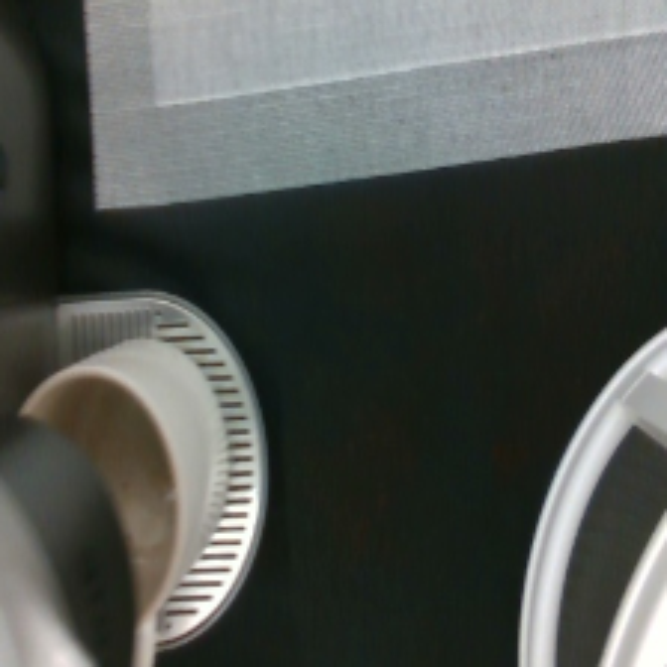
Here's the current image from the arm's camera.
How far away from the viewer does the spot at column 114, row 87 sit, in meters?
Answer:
Roughly 0.470m
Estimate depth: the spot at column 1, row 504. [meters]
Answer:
Roughly 0.236m
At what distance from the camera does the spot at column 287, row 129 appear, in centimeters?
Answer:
Roughly 46.4cm
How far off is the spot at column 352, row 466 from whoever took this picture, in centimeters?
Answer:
Roughly 46.8cm
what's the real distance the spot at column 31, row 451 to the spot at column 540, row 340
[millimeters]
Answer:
Roughly 306mm
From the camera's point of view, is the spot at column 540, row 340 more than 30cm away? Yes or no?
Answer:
Yes
